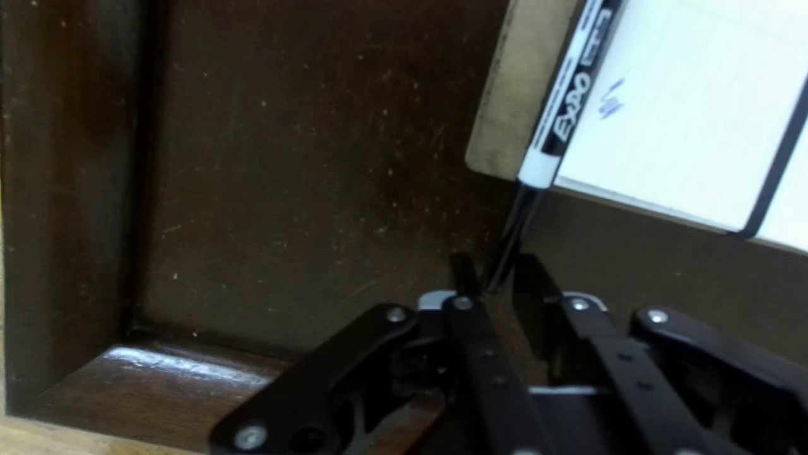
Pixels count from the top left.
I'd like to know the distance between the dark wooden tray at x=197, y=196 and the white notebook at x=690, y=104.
17.8 cm
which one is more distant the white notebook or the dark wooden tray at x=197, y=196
the dark wooden tray
